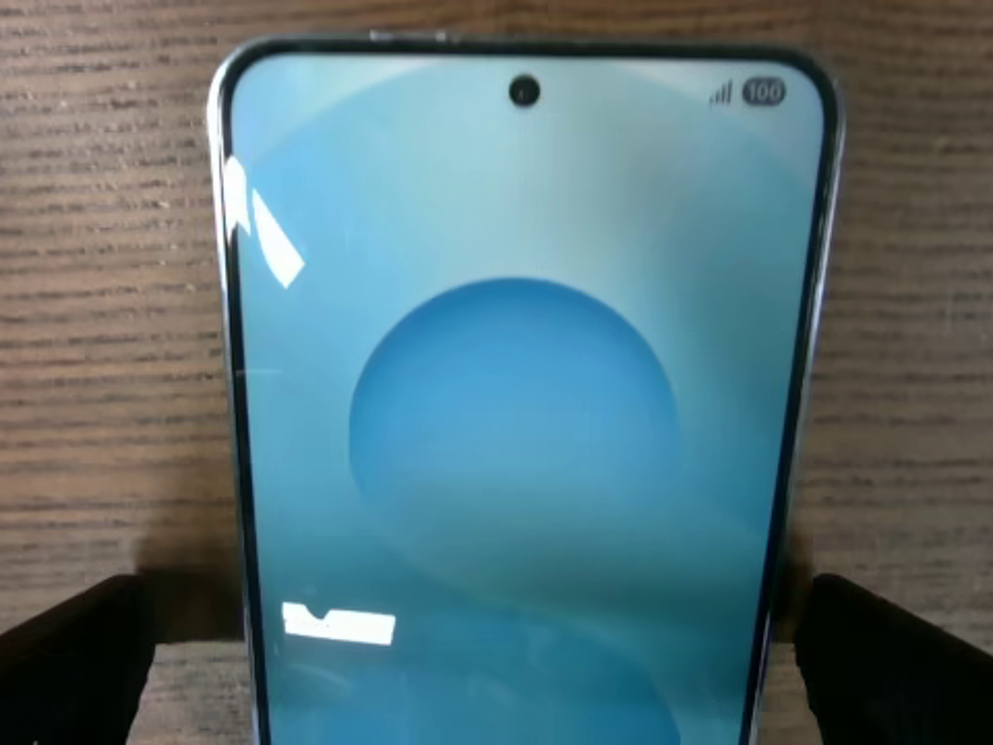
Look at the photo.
Determine the lateral and vertical displacement of the end effector required to align it with the phone at [526, 214] in the gripper frame. Answer in millimeters. Digits only. Use signs: + is right and down.
+6, -54
How far off is the phone at [526, 214] from whoever took this picture, in millimeters? Digits only.
81
